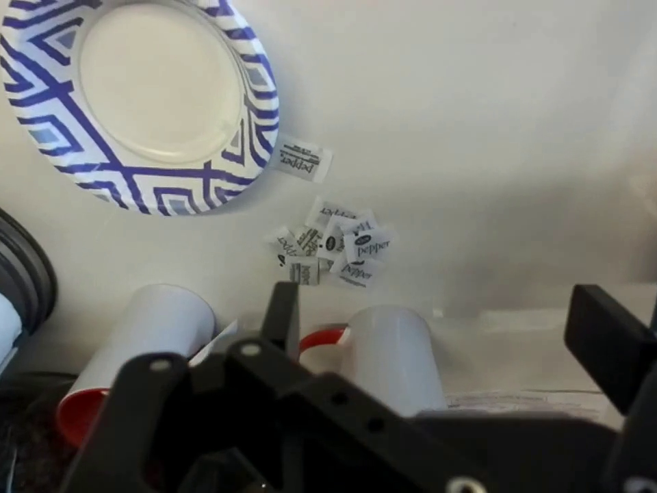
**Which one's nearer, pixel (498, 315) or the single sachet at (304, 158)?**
the single sachet at (304, 158)

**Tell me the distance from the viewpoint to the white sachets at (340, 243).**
around 0.374 m

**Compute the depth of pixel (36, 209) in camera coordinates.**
around 0.373 m

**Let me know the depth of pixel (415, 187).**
around 0.346 m

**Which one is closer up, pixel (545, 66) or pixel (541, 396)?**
pixel (545, 66)

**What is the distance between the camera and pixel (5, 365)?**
around 0.361 m

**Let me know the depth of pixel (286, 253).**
around 0.385 m

